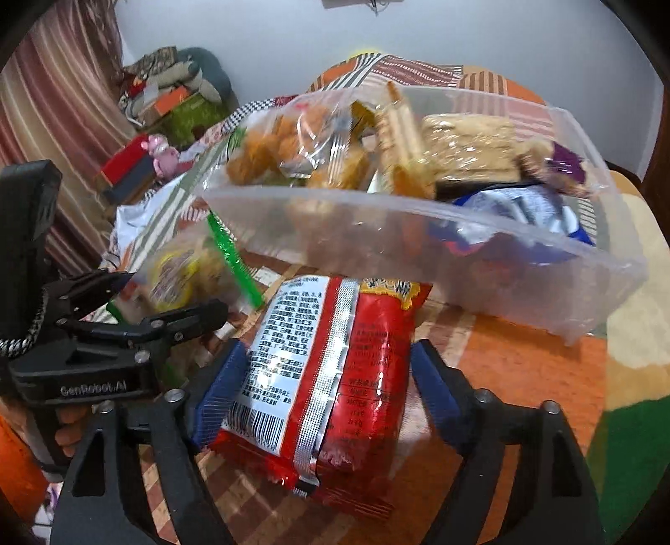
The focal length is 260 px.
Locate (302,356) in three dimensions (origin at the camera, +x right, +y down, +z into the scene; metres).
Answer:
(-0.011, 0.033, 0.106)

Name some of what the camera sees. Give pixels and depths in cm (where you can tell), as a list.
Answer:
- green strip (235, 261)
- striped curtain (54, 105)
- clear plastic box (419, 234)
- red noodle packet (326, 368): 10.0 cm

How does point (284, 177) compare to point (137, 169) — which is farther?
point (137, 169)

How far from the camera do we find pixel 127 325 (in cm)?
9.4

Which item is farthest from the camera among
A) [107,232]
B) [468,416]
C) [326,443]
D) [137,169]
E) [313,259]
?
[107,232]

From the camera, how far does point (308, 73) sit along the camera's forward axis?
115.0 cm

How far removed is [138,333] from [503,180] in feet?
0.614

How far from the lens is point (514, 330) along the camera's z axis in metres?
0.112

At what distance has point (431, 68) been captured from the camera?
0.453m

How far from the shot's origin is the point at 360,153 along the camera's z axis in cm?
16.2

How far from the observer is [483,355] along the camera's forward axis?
109 mm

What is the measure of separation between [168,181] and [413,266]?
3.524 feet

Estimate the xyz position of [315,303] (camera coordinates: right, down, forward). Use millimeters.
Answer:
(-6, 12, 118)

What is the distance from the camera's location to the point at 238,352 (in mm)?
101

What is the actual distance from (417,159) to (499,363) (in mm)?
108

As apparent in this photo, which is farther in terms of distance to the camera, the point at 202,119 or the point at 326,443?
the point at 202,119

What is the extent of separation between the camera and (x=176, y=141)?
1183 mm

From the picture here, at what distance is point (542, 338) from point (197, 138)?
1.409m
